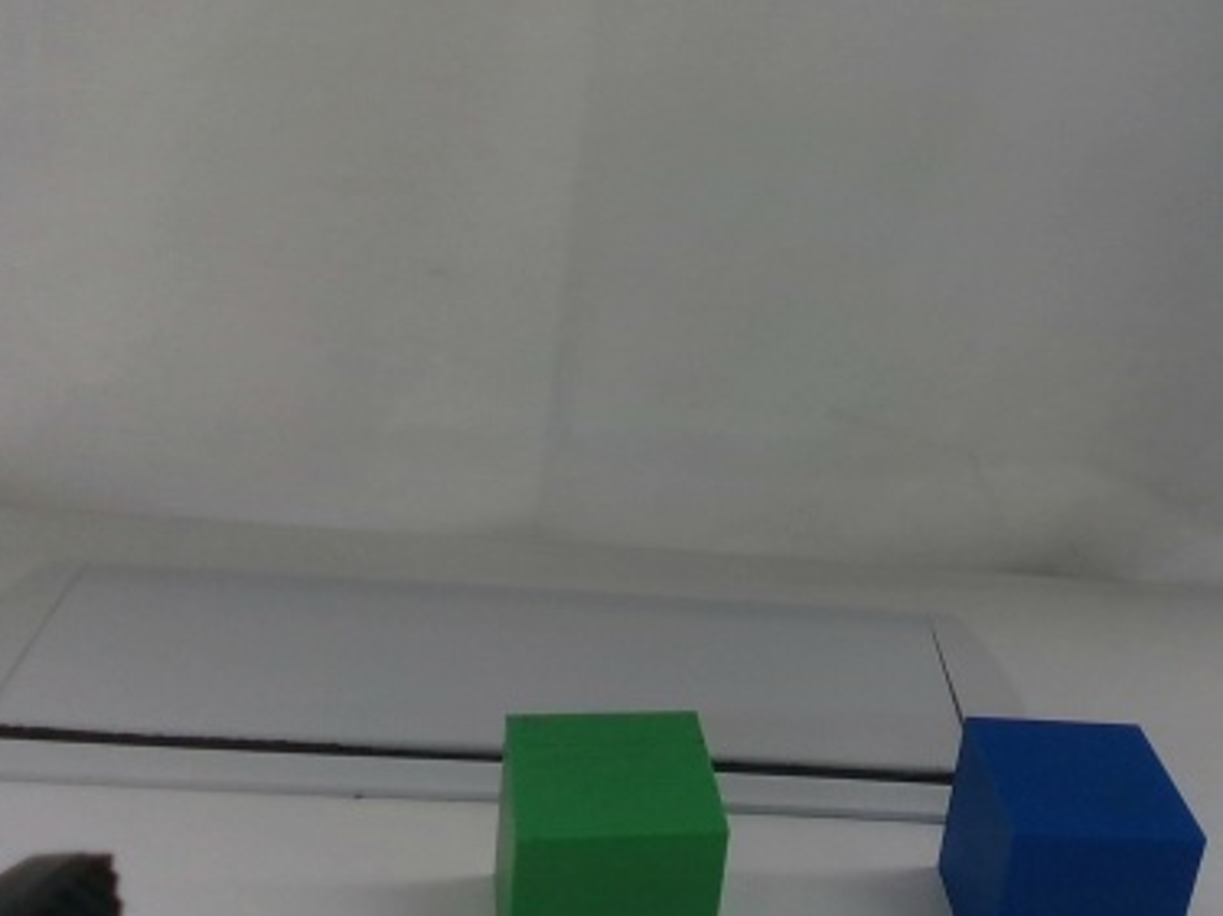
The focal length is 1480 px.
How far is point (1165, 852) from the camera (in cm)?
34.1
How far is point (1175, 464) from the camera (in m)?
0.58
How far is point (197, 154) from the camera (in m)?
0.50
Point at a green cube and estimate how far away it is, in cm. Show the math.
Location: (611, 839)
Endpoints: (500, 844), (728, 844)
Apparent size = 728 - 500 = 228 px
Real size ≈ 4.9 cm
Depth = focal length * real size / apparent size = 1480 * 4.9 / 228 = 31.8 cm
